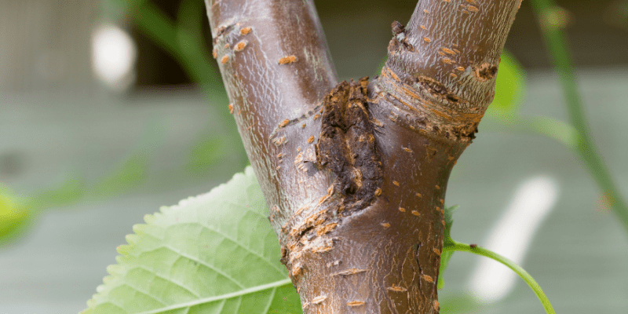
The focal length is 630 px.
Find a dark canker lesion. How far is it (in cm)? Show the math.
Pixel: (350, 144)
Edges: (342, 82), (358, 207)
Size in the image = √((358 − 342)² + (207 − 82)²) = 126 px
Real size ≈ 2.4 cm
Distance from the camera = focal length × real size ÷ size in the image = 630 × 2.4 ÷ 126 = 12.0 cm
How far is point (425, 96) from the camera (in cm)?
12.0
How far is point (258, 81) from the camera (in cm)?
13.2
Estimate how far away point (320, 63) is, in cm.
13.6
